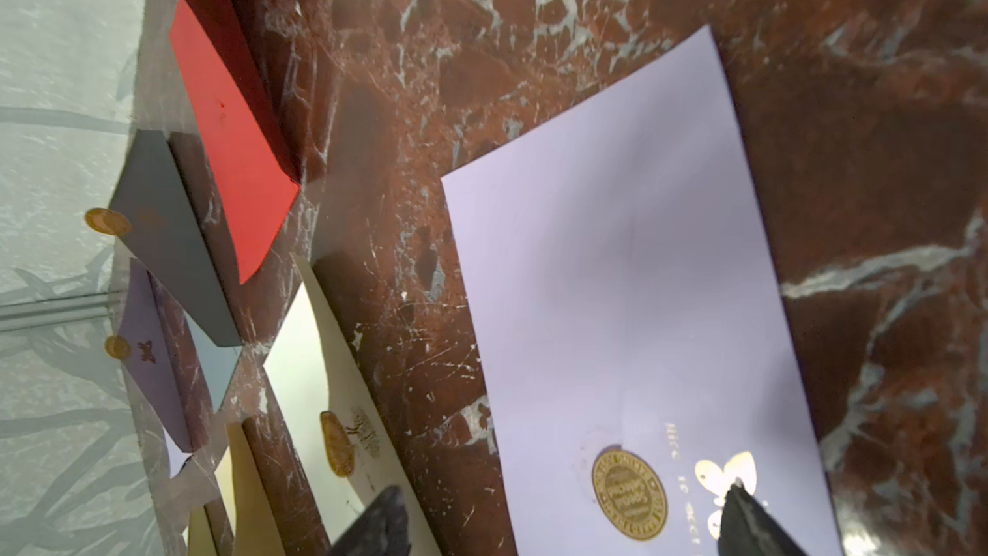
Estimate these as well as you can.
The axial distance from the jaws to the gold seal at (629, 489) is 0.029 m.
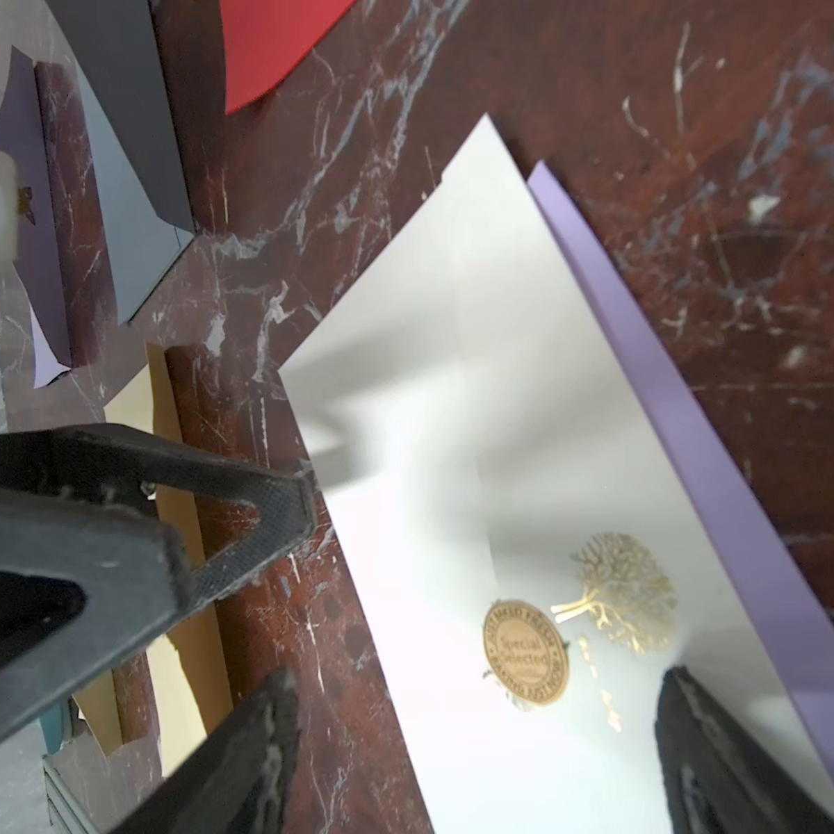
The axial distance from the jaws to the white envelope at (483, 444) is 0.044 m.
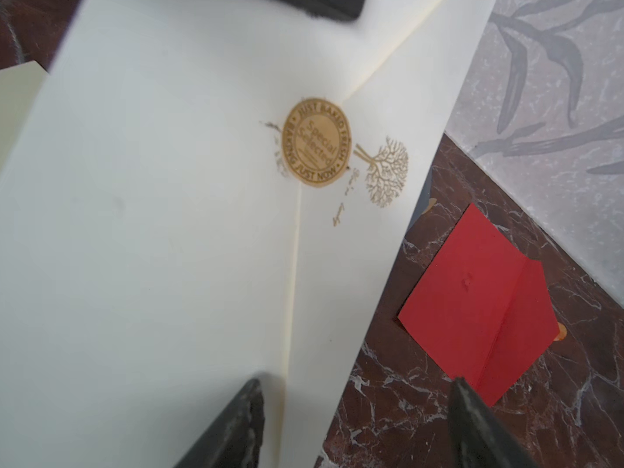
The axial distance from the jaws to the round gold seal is 0.036 m.
